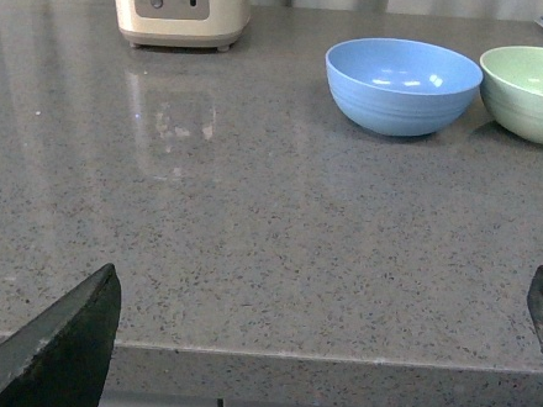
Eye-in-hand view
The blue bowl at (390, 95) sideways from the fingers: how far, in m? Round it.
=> right by 0.08 m
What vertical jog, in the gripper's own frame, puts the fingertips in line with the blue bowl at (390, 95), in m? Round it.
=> down by 0.06 m
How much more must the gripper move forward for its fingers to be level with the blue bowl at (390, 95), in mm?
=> 273 mm
